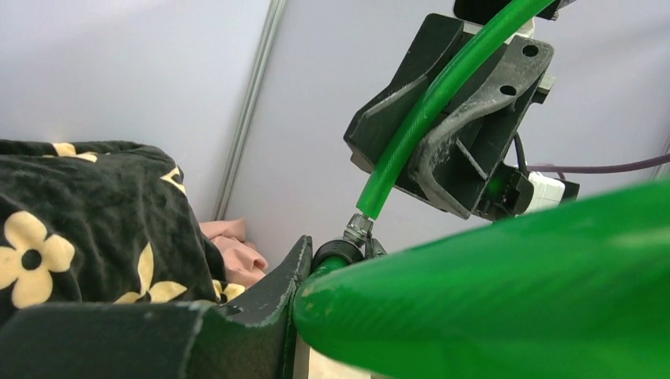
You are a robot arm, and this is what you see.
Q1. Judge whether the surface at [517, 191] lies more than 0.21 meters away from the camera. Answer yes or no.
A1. Yes

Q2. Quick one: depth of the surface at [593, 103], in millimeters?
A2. 705 millimeters

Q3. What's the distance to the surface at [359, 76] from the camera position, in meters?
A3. 0.920 meters

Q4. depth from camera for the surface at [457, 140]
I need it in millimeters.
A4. 153 millimeters

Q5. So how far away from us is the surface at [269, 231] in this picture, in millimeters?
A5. 1037 millimeters

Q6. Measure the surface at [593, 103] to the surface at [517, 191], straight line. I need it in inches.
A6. 23.1 inches

